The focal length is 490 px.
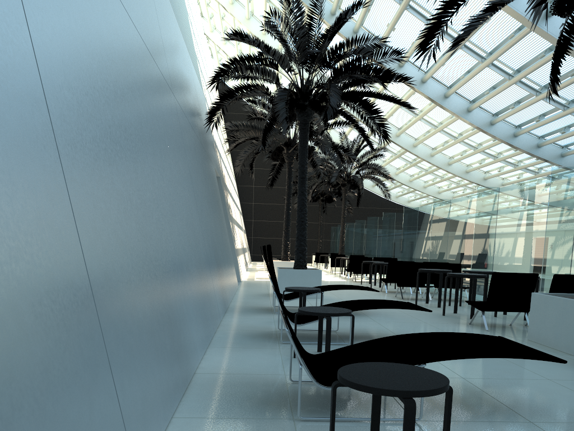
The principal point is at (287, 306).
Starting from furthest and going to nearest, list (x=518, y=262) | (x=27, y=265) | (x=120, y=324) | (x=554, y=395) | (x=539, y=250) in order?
1. (x=518, y=262)
2. (x=539, y=250)
3. (x=554, y=395)
4. (x=120, y=324)
5. (x=27, y=265)

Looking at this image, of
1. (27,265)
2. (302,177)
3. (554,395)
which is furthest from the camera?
(302,177)

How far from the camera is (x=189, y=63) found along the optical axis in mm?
11278

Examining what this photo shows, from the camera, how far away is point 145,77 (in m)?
4.76

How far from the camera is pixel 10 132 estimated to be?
171cm

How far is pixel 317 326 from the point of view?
23.6 ft

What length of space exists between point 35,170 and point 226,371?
2858 mm

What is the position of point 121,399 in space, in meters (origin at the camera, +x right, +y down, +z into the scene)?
(-0.78, 0.44, 2.30)

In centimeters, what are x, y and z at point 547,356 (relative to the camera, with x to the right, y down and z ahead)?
(182, 35, 342)

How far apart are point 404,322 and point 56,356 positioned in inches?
266

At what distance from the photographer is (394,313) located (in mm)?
8973

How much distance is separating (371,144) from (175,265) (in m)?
9.59

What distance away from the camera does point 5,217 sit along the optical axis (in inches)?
61.4

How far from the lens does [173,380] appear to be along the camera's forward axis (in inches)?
136

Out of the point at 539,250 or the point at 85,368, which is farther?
the point at 539,250

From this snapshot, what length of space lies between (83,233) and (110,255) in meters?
0.34

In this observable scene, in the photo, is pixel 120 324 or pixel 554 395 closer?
pixel 120 324

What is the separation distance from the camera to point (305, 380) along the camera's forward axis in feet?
13.9

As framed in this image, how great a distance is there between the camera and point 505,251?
10.7 m

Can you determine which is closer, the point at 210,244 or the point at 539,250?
the point at 210,244

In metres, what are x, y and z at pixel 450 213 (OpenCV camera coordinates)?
(4.64, -2.64, 13.89)

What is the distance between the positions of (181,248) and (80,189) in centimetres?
266

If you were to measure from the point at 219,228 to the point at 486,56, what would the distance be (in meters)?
9.97
